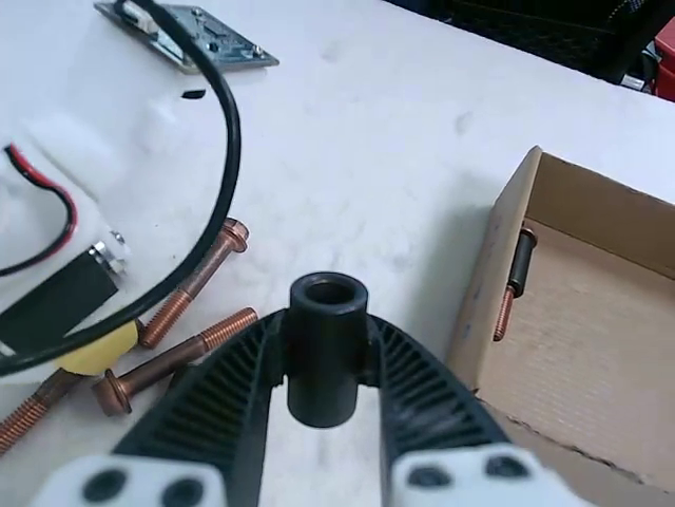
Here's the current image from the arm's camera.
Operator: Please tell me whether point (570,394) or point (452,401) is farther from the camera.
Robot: Point (570,394) lies farther out.
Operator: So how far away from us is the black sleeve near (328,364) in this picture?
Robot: Somewhere near 12.1 cm.
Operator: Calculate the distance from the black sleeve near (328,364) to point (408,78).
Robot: About 30.3 cm apart.
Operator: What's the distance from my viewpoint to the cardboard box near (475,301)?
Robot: The depth is 24.0 cm.
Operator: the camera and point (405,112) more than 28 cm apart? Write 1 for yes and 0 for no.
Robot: 1
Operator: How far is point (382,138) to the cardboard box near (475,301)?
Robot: About 14.1 cm, straight-line.
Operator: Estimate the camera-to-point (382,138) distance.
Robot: It's roughly 32.7 cm from the lens.
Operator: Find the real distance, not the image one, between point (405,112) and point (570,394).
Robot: Roughly 21.5 cm.
